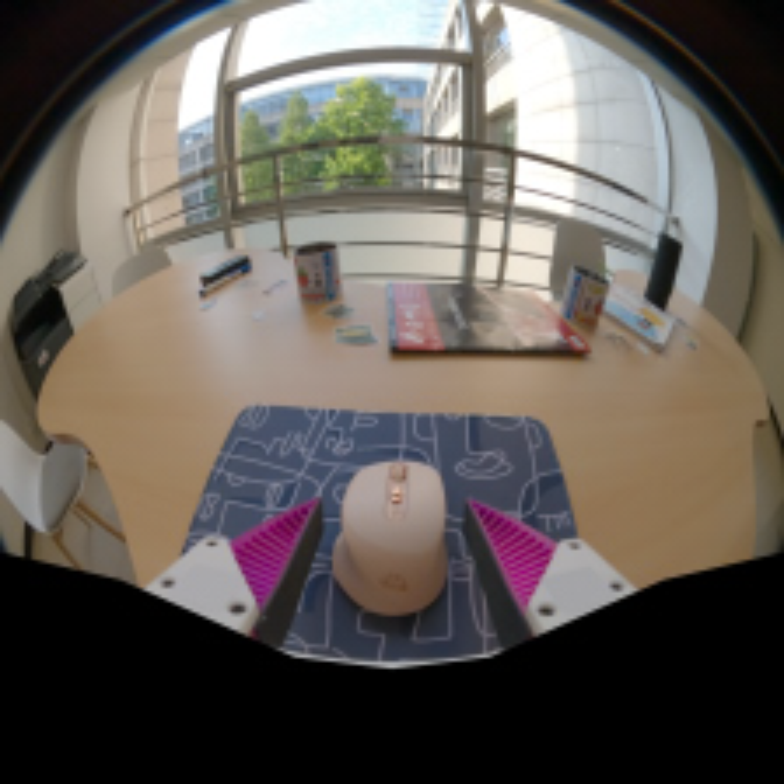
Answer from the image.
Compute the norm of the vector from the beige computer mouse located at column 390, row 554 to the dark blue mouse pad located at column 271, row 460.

0.144 meters.

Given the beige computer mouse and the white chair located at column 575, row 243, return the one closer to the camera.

The beige computer mouse.

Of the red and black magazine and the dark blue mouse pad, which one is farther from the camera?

The red and black magazine.

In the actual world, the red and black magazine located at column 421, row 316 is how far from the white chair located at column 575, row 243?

1.260 meters.

